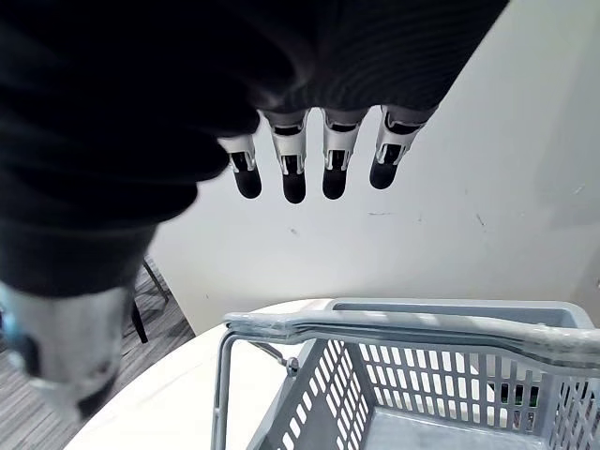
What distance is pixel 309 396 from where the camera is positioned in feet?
0.96

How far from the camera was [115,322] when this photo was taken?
0.348ft

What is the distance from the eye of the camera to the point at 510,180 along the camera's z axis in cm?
45.1

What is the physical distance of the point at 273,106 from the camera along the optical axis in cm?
7.0

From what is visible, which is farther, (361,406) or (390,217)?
(390,217)

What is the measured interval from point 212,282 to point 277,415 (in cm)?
62.5

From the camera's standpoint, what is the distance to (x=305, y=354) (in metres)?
0.31

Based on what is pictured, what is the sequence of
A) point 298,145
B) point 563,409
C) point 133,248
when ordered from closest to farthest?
1. point 133,248
2. point 298,145
3. point 563,409

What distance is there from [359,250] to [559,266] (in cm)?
34.0

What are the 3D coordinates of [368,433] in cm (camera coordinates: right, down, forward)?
(10.3, 26.7, 38.1)

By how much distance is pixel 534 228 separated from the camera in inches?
18.49

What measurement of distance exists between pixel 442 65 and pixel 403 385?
41.2 cm

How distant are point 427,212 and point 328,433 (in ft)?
1.30

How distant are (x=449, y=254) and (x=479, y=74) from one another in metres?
0.30

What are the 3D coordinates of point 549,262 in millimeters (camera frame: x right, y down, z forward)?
(444, 47, 485)

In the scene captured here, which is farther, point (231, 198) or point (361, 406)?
point (231, 198)

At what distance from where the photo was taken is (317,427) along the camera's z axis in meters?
0.29

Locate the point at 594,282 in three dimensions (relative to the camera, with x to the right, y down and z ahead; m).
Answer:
(0.514, 0.080, 0.471)

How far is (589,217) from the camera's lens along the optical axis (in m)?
0.43

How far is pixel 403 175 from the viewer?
50.8 centimetres

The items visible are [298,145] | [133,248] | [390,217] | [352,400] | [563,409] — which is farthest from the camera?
[390,217]

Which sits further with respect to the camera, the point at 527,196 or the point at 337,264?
the point at 337,264

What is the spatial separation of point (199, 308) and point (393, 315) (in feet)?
2.85
